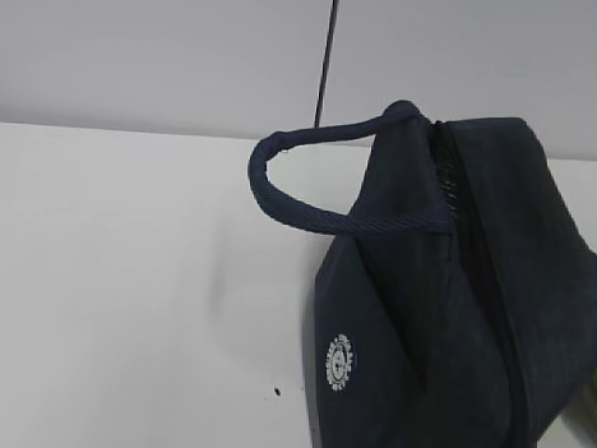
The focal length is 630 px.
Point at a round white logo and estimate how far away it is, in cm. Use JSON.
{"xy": [338, 358], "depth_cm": 44.0}
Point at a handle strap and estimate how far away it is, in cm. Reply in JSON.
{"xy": [429, 220], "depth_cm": 34.4}
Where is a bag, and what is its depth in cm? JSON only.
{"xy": [466, 306], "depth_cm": 32.7}
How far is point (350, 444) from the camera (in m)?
0.400
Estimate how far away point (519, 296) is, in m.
0.323
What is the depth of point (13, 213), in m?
0.622
